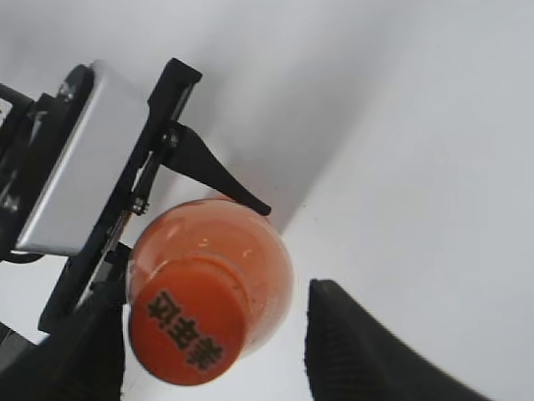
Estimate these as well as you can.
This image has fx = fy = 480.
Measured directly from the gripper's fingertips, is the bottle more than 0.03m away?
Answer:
No.
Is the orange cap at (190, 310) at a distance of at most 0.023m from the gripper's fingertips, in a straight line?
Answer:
Yes.
